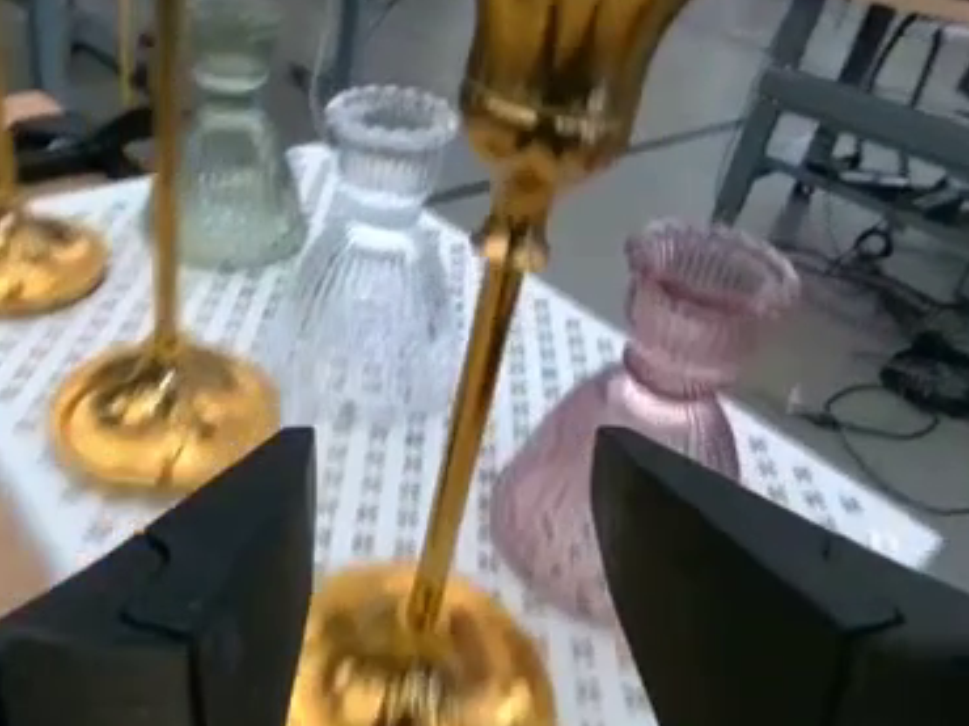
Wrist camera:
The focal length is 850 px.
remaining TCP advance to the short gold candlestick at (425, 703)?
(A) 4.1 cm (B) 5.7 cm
(A) 4.1 cm
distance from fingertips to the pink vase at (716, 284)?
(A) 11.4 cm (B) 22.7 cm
(A) 11.4 cm
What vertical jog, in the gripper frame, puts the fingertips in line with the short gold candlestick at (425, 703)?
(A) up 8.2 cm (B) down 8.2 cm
(B) down 8.2 cm
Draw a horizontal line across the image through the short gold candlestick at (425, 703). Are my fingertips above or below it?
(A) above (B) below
(A) above
